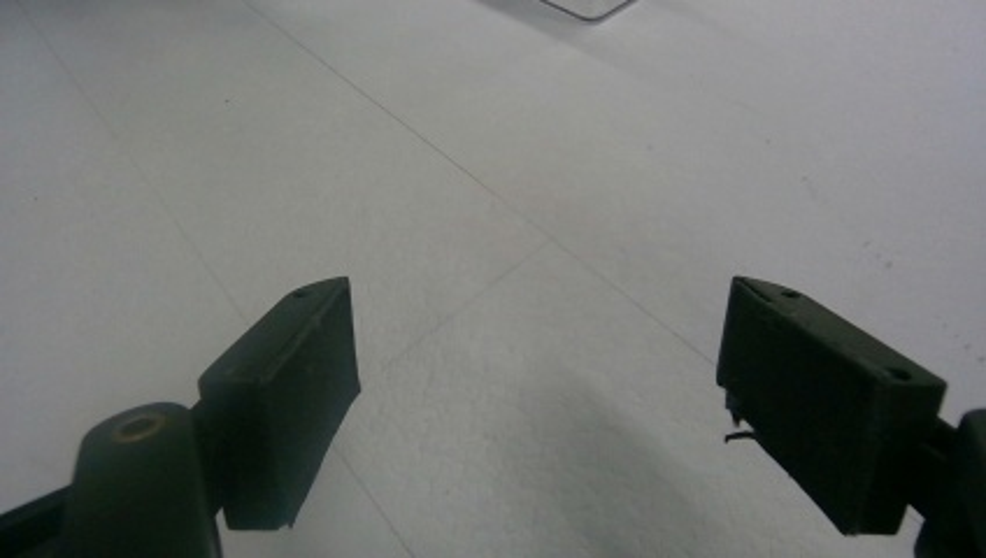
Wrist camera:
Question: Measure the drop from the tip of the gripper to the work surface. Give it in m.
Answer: 0.041 m

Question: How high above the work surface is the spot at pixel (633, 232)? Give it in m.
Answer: 0.000 m

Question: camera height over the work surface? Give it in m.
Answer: 0.138 m

